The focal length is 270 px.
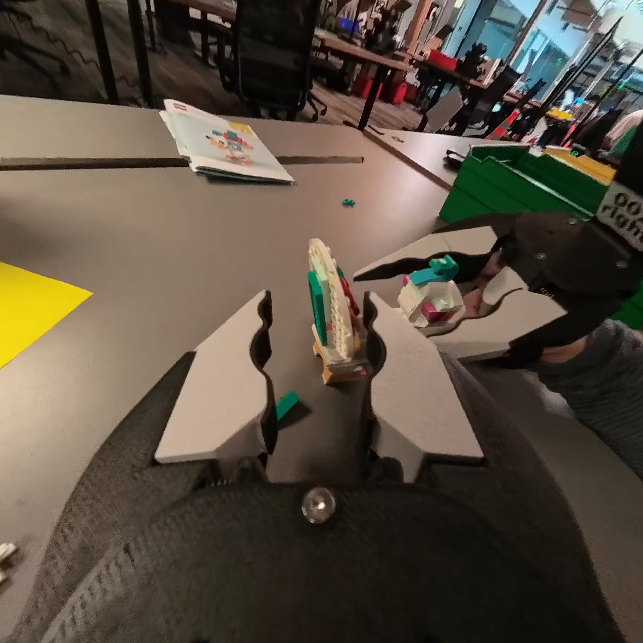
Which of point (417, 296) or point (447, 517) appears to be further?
point (417, 296)

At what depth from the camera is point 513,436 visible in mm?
67

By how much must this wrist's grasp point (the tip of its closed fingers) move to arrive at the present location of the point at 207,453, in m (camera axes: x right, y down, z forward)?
(-0.027, 0.046, -0.090)

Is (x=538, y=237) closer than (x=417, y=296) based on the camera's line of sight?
No

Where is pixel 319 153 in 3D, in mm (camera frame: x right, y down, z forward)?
(-4, -298, 479)

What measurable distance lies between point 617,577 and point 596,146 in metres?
4.568

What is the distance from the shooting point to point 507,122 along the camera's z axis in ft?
9.259

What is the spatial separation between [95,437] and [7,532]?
40 mm

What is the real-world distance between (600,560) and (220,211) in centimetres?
40.2

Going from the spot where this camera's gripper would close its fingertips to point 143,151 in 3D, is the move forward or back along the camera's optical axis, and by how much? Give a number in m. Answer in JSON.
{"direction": "forward", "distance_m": 0.169}

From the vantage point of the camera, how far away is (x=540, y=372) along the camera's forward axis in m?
0.234

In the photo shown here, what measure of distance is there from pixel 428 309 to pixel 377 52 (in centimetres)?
354.0

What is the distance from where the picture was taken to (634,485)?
207 mm

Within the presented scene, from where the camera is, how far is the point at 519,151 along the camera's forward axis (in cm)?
46.3

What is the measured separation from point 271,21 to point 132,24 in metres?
0.770

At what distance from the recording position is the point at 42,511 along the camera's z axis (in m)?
0.115

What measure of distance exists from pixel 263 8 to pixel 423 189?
1.721m

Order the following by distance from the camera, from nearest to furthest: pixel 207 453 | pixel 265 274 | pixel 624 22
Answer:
pixel 207 453 < pixel 265 274 < pixel 624 22

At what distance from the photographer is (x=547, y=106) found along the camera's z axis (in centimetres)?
245.0

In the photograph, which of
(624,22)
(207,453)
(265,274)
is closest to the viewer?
(207,453)

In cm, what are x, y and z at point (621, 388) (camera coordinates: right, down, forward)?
(22.6, 5.0, 20.3)

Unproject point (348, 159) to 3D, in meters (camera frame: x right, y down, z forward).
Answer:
(0.050, -0.304, 0.505)

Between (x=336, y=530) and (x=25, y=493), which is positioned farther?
(x=25, y=493)

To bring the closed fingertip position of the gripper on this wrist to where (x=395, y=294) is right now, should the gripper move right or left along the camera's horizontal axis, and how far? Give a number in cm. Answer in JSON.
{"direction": "right", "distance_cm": 7.7}

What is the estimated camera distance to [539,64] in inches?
183.36

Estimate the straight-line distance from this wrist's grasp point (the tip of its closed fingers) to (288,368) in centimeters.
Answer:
6.7

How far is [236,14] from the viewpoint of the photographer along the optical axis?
4.561 feet
